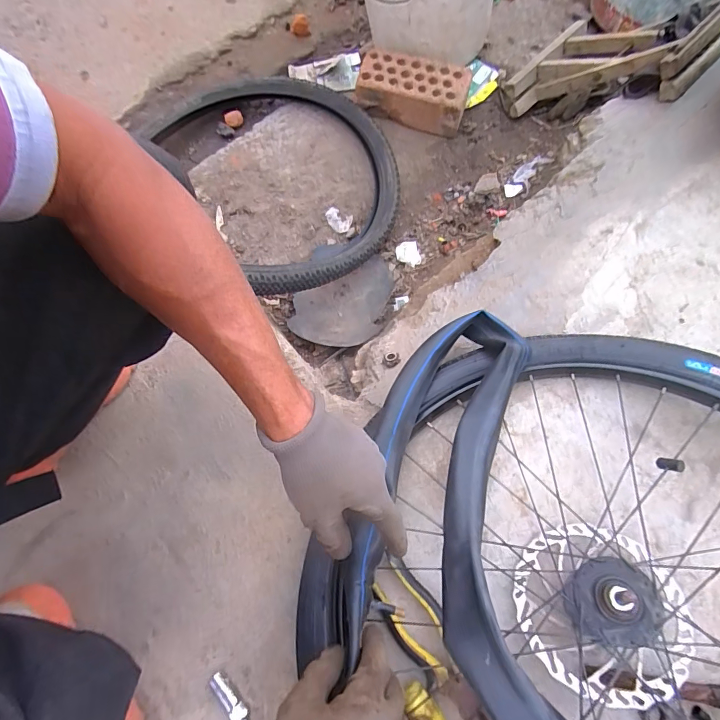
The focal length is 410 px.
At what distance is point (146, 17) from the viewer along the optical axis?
1.002 m

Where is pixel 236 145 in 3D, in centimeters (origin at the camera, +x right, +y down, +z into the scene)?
(-27.7, -47.9, 91.2)

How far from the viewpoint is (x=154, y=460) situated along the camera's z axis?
0.564m

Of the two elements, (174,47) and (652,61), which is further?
(174,47)

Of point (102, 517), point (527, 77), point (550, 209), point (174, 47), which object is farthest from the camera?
point (174, 47)

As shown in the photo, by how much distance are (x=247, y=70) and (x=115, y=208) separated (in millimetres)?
939

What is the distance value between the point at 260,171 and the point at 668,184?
749 millimetres

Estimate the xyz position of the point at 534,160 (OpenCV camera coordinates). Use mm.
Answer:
(361, -412, 844)

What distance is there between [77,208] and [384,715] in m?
0.413

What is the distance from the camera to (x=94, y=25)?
98.2cm

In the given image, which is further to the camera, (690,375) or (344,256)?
(344,256)

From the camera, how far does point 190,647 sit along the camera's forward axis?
0.460 m

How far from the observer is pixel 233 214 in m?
0.864

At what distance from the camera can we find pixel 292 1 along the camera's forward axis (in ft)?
3.391

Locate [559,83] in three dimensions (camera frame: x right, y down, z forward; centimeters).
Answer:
(40.9, -56.6, 83.6)

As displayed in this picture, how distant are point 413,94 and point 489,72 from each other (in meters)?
0.232

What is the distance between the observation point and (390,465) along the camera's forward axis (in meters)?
0.449

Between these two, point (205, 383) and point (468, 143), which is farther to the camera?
point (468, 143)

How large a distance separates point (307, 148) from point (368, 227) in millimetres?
256

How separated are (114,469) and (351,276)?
1.685ft

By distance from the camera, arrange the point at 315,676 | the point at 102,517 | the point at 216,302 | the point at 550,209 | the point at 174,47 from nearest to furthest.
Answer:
the point at 216,302 → the point at 315,676 → the point at 102,517 → the point at 550,209 → the point at 174,47

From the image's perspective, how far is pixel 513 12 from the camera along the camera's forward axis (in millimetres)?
984

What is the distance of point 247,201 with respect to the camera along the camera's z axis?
0.874 m
